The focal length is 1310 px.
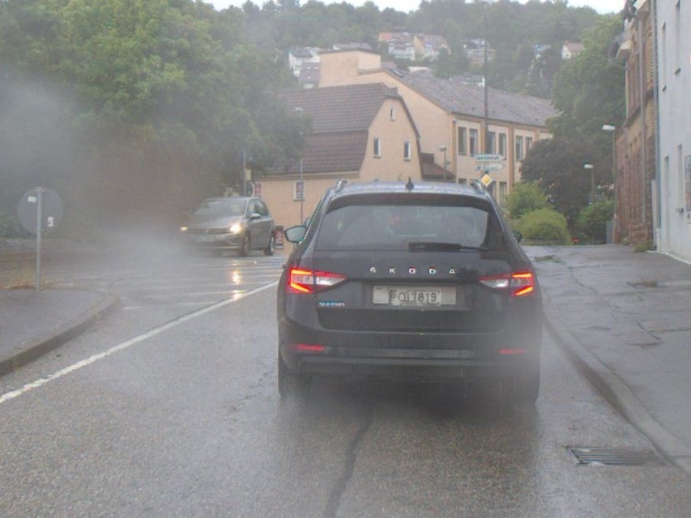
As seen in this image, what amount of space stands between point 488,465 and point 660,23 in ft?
75.2

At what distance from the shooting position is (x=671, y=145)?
27.1 m

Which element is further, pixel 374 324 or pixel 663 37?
pixel 663 37

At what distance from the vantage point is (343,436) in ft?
25.2

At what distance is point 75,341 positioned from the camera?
1181 centimetres

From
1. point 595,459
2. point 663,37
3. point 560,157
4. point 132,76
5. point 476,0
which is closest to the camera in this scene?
point 595,459

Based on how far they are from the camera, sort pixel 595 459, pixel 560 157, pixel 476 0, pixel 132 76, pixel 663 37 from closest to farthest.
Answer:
pixel 595 459
pixel 663 37
pixel 132 76
pixel 476 0
pixel 560 157

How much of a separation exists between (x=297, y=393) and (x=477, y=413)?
1093 millimetres

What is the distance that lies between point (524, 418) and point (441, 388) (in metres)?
0.68

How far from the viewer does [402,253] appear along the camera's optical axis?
308 inches

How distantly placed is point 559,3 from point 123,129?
19313 mm

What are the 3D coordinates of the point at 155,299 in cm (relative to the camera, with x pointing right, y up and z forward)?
(-236, -48, 1621)

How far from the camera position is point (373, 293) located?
776 cm

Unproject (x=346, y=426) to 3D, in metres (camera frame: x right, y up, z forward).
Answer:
(0.00, -0.95, 7.85)

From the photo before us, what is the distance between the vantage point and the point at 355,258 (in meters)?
7.81

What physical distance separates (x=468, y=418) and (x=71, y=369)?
356cm

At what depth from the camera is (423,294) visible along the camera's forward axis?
7.78m

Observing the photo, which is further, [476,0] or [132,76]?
[476,0]

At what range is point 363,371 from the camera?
7.83m

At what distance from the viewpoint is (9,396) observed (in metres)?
8.74

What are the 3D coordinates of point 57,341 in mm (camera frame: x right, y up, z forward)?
(-2512, -684, 11417)

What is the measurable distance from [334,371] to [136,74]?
26.9 metres

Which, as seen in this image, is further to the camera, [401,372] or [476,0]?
[476,0]
